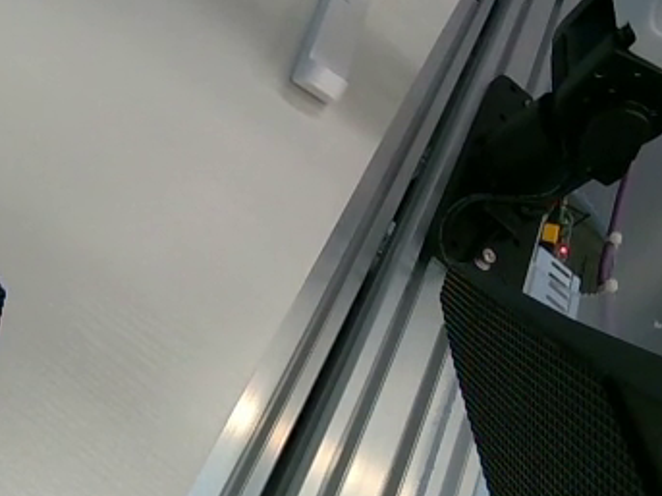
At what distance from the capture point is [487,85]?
1.928 feet

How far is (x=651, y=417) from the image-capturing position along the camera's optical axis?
85mm

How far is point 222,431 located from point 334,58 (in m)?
0.25

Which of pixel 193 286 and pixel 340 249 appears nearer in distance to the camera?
pixel 193 286

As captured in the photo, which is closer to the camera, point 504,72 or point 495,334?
point 495,334

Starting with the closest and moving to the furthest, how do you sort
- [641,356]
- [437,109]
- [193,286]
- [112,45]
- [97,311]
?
[641,356] → [97,311] → [193,286] → [112,45] → [437,109]

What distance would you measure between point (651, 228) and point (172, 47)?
1.336 feet

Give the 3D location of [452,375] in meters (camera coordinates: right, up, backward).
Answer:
(0.066, -0.070, -0.440)

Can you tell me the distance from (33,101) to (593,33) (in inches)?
12.15

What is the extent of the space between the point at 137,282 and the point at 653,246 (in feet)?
1.41

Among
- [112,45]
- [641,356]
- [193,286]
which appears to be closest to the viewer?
[641,356]

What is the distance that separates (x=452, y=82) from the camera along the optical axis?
58.8cm

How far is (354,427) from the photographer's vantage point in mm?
389

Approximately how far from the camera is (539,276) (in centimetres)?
52.4

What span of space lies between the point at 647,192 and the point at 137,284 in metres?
0.46

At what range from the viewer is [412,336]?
1.430 ft

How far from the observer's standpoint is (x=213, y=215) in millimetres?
394

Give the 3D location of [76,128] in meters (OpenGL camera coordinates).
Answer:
(-0.129, 0.061, -0.367)

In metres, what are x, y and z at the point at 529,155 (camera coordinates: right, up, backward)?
(0.123, 0.059, -0.486)

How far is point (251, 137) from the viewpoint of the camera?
432 millimetres

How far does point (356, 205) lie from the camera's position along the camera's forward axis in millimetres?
457

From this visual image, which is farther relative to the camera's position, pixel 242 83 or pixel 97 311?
pixel 242 83

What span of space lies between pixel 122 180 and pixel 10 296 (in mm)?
86
